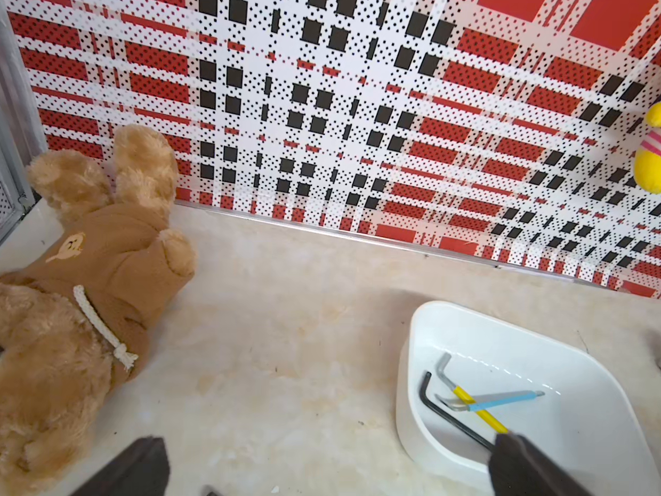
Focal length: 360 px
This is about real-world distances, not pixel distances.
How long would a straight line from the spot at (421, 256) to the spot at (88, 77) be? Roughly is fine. 0.50 m or so.
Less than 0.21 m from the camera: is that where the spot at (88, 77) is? nope
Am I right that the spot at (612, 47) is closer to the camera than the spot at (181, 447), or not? nope
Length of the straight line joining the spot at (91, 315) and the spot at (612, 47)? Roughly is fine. approx 0.59 m
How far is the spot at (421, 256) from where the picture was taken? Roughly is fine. About 0.57 m.
